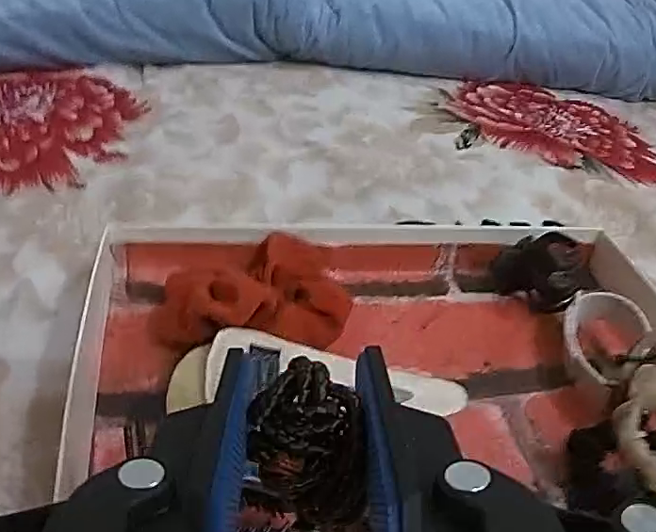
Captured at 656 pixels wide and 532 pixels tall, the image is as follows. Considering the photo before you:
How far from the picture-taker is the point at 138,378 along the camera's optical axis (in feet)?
0.874

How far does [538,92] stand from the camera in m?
0.712

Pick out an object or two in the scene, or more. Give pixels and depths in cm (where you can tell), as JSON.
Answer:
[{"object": "tray", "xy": [91, 359], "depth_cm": 25.3}, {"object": "dark braided cord", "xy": [303, 425]}]

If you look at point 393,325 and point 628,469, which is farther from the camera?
point 393,325

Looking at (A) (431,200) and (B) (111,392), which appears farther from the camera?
(A) (431,200)

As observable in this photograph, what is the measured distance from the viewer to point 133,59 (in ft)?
1.987

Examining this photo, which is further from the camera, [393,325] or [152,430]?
[393,325]

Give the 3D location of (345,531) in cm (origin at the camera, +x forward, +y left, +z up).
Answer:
(11.1, -0.4, -5.4)

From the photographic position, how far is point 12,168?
1.349 feet

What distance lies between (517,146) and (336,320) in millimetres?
355

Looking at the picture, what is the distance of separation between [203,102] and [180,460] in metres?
0.504

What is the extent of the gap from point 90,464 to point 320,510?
0.153m

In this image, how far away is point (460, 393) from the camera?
10.52 inches

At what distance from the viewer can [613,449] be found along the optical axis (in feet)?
0.803

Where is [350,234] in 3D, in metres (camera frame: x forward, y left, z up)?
(0.343, -0.013, 0.018)

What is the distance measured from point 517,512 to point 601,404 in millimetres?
245

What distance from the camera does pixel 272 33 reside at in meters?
0.624

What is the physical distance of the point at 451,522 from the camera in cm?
7.4
